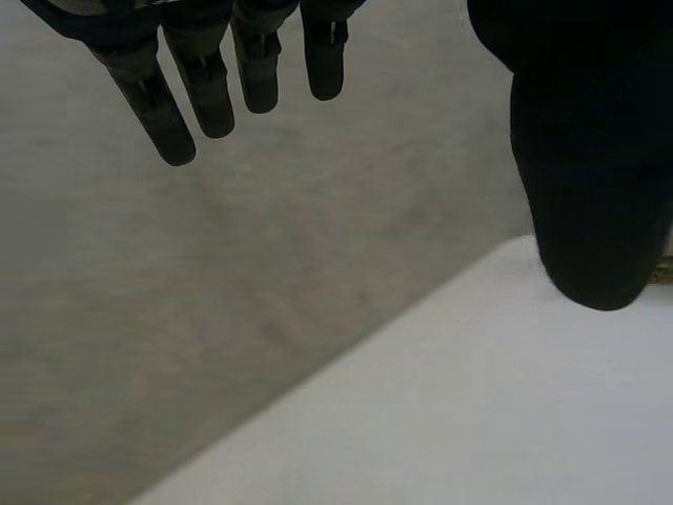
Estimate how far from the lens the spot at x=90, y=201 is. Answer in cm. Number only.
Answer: 56.0
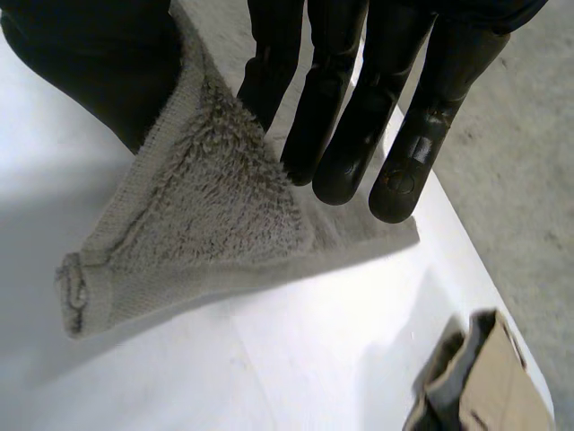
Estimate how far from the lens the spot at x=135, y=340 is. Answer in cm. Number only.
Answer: 14.8
